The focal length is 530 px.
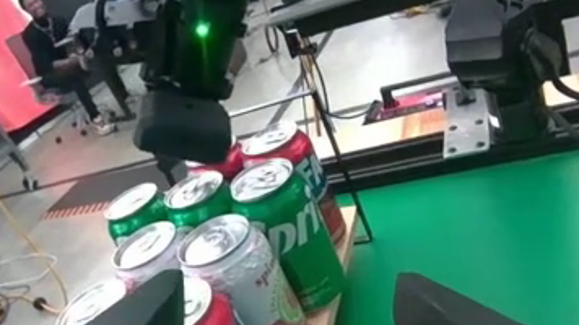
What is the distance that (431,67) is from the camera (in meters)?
3.037

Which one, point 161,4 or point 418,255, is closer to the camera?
point 161,4

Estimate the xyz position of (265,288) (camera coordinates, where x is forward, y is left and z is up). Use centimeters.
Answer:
(35.0, 1.7, -8.5)

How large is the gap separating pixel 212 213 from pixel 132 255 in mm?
73

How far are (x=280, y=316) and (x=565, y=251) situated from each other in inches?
10.18

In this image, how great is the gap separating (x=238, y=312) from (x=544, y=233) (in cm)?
29.9

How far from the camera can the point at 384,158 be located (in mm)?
692

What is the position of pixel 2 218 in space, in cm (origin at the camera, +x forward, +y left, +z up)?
(376.5, 216.9, -42.0)

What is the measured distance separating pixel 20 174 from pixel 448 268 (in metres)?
4.546

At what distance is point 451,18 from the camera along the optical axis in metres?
0.560

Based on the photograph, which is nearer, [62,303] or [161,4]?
[161,4]

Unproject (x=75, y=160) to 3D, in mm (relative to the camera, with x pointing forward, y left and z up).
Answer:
(4230, 1776, 21)

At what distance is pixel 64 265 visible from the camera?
2.728 m

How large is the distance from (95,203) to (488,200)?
3107 millimetres

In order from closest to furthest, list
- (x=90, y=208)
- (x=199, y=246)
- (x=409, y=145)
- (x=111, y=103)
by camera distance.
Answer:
(x=199, y=246), (x=409, y=145), (x=90, y=208), (x=111, y=103)

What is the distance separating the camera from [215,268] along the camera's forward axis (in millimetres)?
333

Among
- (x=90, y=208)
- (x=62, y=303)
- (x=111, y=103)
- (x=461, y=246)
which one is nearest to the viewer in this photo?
(x=461, y=246)

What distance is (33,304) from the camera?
2.484 metres

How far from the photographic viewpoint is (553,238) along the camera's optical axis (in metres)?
0.477

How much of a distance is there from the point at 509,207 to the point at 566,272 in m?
0.104

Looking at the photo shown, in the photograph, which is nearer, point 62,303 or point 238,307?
point 238,307

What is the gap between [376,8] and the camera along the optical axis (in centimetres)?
95.6

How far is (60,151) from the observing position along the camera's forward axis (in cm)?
462.9
